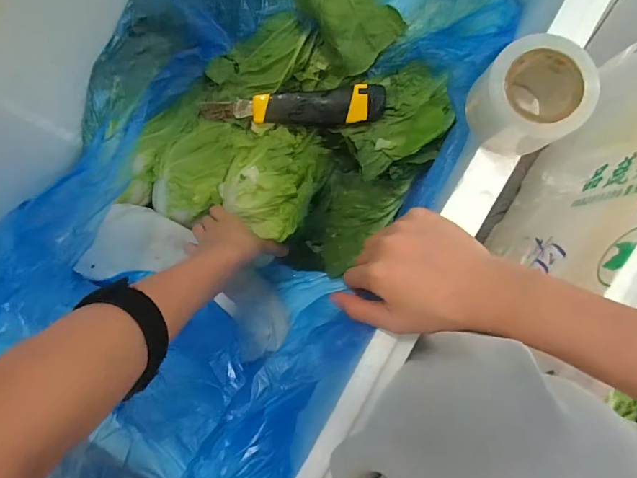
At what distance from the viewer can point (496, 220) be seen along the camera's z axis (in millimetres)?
607

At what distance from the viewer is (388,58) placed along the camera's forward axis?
0.45 metres

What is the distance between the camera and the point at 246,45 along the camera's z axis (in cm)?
46.2

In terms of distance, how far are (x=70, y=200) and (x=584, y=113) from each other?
1.469 feet

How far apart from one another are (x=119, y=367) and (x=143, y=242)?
11.80 inches

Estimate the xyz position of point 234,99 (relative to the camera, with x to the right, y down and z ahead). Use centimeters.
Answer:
(-9.3, -15.3, 44.6)

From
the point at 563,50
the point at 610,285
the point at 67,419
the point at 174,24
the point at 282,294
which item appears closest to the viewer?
the point at 67,419

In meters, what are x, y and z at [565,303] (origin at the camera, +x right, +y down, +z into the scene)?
(0.143, 0.038, 0.251)

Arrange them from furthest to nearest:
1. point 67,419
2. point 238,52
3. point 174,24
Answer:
1. point 238,52
2. point 174,24
3. point 67,419

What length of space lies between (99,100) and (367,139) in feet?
1.01

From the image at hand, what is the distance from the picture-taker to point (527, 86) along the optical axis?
303 mm

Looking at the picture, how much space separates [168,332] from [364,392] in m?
0.14

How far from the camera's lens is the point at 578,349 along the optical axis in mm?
238

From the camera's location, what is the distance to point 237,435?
268 mm

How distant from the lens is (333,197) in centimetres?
54.2

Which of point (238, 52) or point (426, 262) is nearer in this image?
point (426, 262)

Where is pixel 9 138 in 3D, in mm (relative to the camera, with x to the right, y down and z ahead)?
(-291, -94, 366)

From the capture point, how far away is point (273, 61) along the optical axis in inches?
17.94

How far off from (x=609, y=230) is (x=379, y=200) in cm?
23.0

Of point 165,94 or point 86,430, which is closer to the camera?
point 86,430

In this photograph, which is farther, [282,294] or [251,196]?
[282,294]

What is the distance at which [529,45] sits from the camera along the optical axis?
0.860 feet

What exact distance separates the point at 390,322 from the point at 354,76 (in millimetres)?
296
